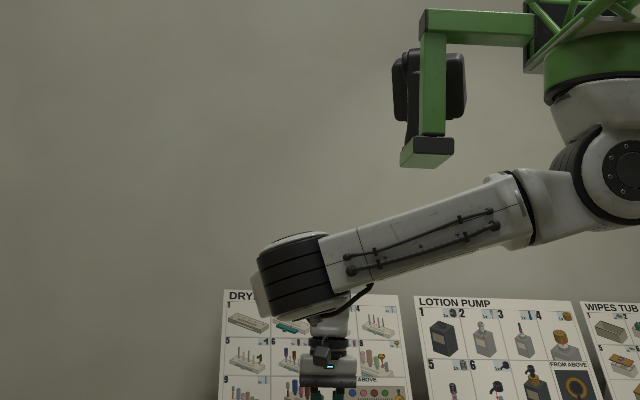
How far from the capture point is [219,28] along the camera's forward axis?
1.540 m

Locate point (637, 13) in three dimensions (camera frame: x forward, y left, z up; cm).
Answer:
(174.9, -92.7, 54.5)

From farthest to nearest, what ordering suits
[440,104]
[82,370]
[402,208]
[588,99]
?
[402,208], [82,370], [440,104], [588,99]

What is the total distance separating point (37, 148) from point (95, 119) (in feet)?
0.492

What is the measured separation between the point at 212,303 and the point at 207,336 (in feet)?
0.259

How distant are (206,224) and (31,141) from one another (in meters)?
0.458

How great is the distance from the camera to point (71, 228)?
4.668ft

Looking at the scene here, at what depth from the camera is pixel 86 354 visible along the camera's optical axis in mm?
1395

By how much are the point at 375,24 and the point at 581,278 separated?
883 millimetres

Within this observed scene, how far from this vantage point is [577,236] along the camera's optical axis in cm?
163.3

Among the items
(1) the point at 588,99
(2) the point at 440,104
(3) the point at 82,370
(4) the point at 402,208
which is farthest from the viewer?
(4) the point at 402,208

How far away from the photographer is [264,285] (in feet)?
2.313

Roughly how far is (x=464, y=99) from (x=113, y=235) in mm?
947

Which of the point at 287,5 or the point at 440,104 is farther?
the point at 287,5

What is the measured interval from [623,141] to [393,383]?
0.850 metres

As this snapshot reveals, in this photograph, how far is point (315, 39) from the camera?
62.15 inches

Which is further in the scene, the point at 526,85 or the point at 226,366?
the point at 526,85

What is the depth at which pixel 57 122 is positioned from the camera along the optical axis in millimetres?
1447

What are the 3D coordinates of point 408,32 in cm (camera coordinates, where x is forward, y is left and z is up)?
(162.4, -24.0, 45.4)

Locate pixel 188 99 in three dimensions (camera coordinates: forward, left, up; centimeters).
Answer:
(150.5, 33.0, 25.3)

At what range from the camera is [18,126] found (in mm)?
1431

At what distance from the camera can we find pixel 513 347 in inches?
56.34
